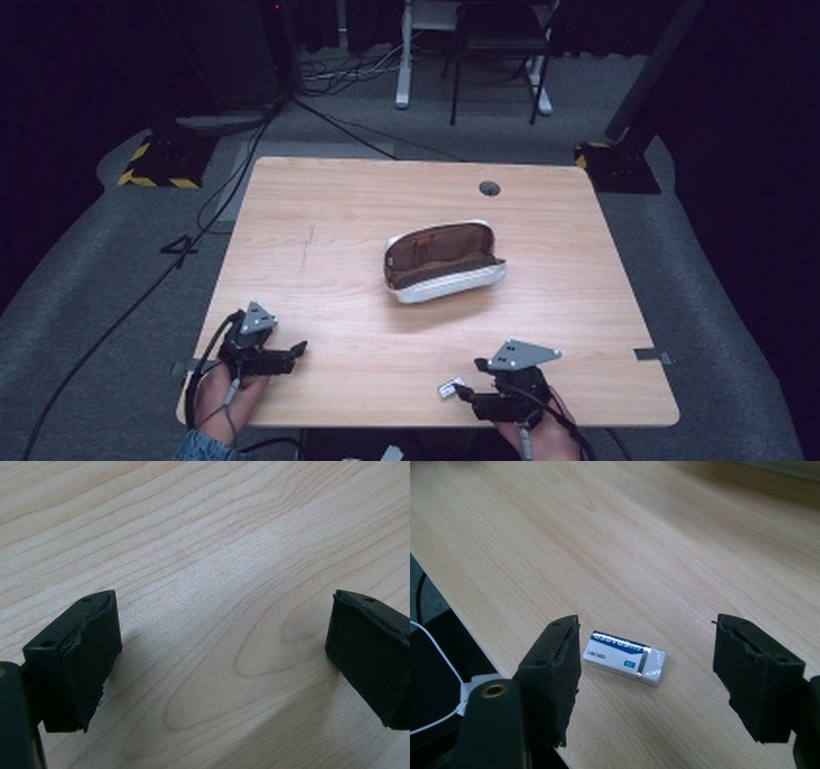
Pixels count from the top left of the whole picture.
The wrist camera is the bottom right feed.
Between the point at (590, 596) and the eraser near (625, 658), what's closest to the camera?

The eraser near (625, 658), by the look of it.

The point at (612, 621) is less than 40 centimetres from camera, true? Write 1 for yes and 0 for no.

1

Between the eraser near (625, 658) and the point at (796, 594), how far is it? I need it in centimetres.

Best guess: 11.0 centimetres.

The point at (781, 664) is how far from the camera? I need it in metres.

Roughly 0.066 metres.

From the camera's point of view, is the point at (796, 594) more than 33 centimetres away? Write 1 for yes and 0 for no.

0

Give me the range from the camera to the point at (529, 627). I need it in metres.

Maybe 0.174 metres.

